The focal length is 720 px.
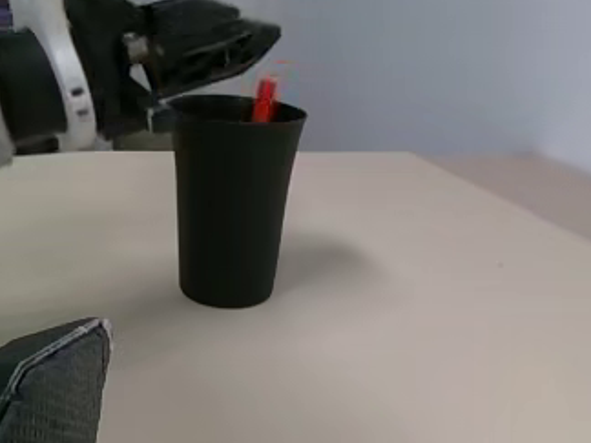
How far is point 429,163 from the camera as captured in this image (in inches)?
33.71

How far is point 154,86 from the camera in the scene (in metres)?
0.356

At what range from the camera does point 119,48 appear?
34.0 cm

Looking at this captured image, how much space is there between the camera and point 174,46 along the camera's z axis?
35.3 cm

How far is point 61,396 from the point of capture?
0.264 feet

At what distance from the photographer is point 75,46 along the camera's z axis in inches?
13.01

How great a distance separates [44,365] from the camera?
77 mm

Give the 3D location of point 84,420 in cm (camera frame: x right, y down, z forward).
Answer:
(-2.7, 2.5, 8.9)

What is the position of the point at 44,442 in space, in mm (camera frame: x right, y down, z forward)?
(-27, 23, 74)

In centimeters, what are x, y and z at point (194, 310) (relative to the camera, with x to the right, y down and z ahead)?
(-6.2, 5.5, 43.9)

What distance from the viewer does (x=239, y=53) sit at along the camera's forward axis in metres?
0.378

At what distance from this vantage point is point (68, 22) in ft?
1.068
